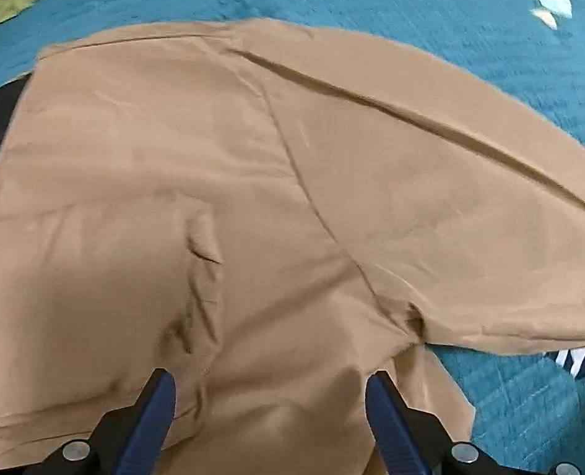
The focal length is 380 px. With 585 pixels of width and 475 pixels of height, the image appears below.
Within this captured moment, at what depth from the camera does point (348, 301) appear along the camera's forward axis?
17.8 cm

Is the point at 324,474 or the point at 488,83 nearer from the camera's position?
the point at 324,474

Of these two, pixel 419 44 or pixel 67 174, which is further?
pixel 419 44

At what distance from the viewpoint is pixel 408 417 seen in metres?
0.087

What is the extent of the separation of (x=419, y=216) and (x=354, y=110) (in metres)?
0.072

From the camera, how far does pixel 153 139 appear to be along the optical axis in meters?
0.193

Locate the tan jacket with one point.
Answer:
[208, 229]

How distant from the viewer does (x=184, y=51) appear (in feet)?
0.690

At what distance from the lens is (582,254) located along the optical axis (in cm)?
20.9

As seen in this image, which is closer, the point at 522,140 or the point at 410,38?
the point at 522,140

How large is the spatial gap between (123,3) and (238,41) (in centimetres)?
14.9

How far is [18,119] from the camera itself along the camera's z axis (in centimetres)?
19.3

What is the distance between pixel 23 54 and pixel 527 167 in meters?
0.408

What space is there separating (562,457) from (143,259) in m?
0.286

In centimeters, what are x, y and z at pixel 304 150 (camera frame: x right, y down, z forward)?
(0.7, -4.7, 20.2)

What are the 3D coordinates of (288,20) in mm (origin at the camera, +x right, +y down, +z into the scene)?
(-1, -168, 259)

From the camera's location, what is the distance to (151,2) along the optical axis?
10.39 inches

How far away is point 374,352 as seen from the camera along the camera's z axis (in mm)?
170
